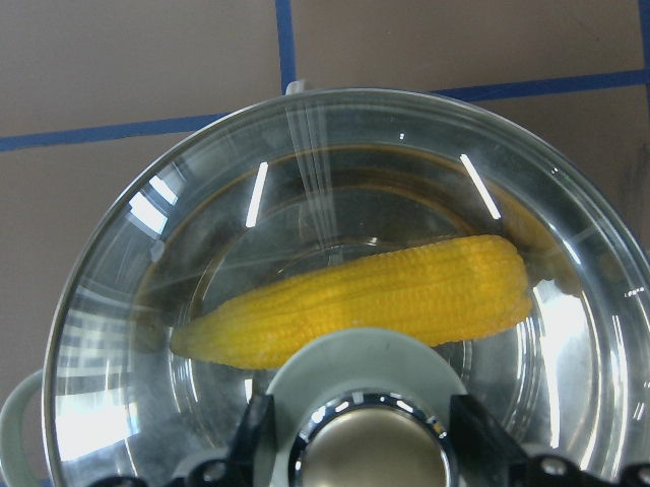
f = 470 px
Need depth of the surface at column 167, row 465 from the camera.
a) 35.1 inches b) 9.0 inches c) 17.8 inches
b) 9.0 inches
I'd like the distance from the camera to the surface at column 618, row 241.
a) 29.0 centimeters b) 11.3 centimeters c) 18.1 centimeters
c) 18.1 centimeters
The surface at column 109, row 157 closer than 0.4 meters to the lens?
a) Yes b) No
a) Yes
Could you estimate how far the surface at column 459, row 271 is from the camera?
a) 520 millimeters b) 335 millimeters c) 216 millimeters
c) 216 millimeters
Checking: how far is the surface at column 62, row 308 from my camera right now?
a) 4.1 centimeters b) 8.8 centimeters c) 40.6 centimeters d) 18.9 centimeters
d) 18.9 centimeters
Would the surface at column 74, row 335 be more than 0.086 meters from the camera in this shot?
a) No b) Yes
b) Yes
